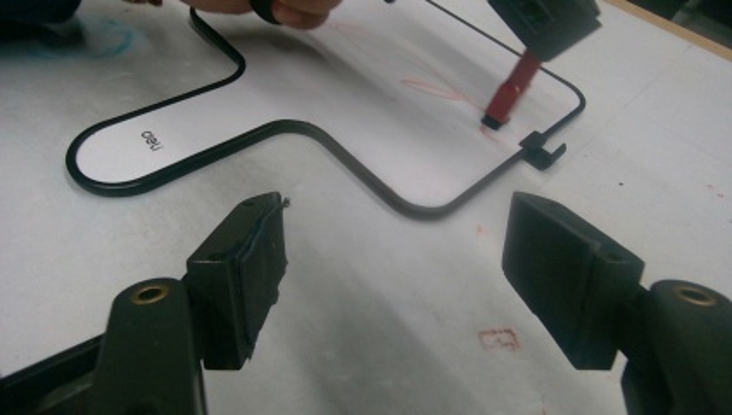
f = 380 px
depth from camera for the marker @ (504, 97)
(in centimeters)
~17.9 centimeters
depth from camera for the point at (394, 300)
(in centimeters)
~13.3 centimeters
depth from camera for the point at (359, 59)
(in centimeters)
~21.6 centimeters
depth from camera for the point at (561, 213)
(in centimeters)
~8.6 centimeters
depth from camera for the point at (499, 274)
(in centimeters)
~14.6 centimeters
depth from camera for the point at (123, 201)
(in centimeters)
~14.1 centimeters
